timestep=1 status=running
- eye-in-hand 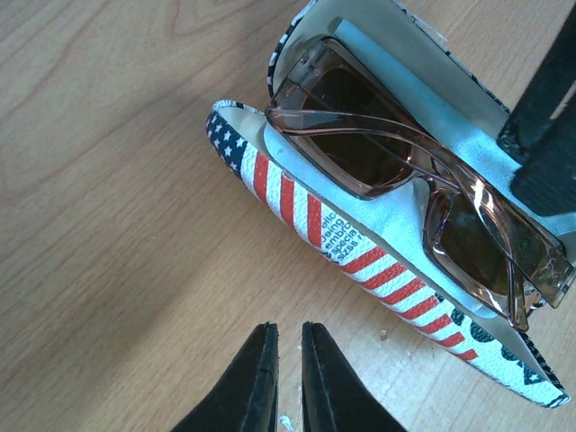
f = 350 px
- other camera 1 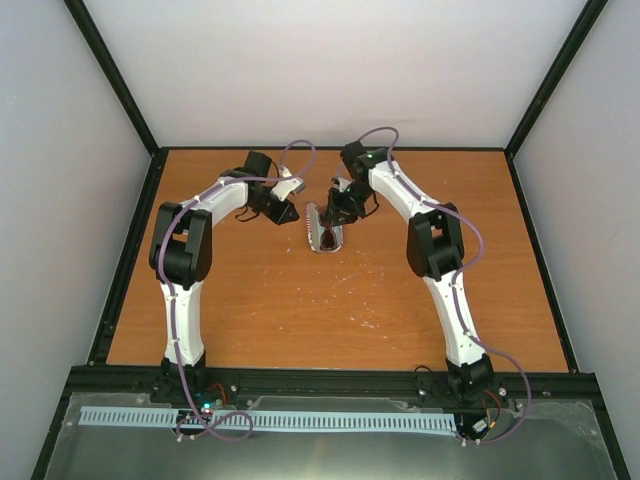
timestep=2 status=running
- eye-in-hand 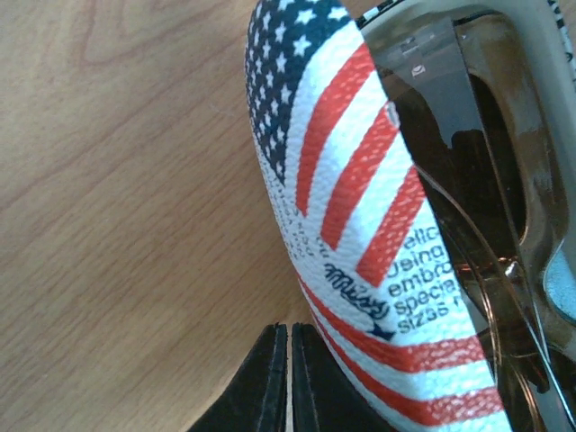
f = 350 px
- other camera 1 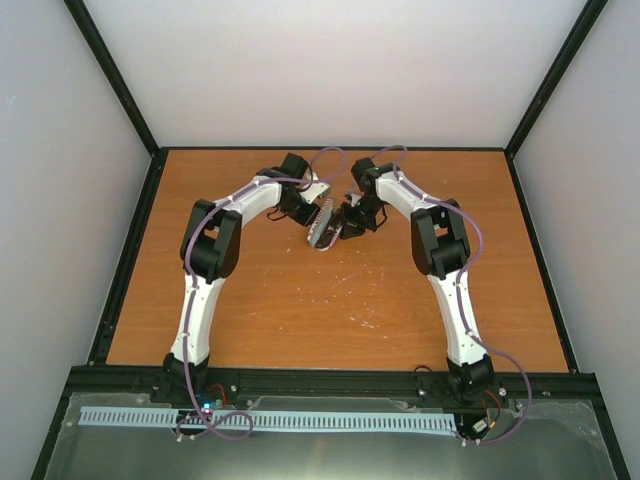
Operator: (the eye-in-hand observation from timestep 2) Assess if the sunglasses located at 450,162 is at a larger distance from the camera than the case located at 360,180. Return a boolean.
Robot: True
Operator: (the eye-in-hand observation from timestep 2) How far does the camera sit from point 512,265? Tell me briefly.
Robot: I'd estimate 108 millimetres.
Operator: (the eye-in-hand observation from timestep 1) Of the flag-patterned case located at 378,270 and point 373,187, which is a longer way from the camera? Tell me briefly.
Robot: Point 373,187 sits farther back.
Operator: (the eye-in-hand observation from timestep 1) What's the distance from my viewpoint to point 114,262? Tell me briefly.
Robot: 129 millimetres or so.
